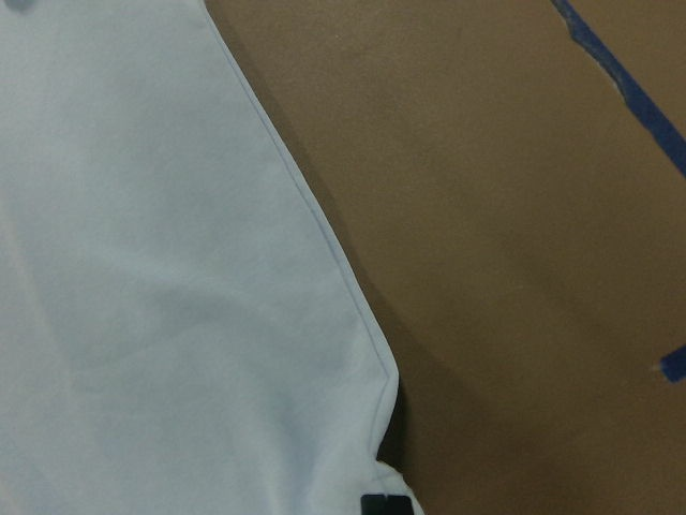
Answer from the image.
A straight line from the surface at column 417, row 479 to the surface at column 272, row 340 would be 3.3 inches long.
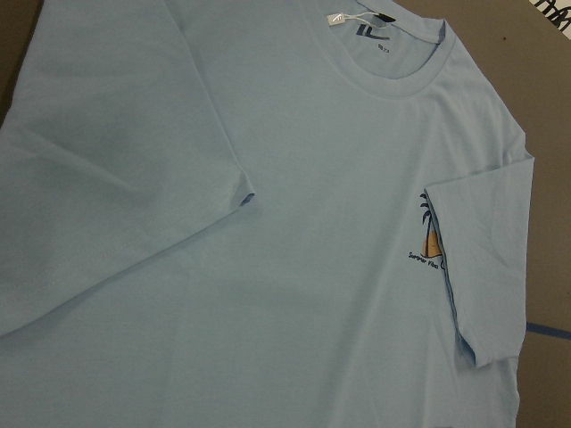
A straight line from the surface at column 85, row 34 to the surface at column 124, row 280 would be 5.8 inches long.
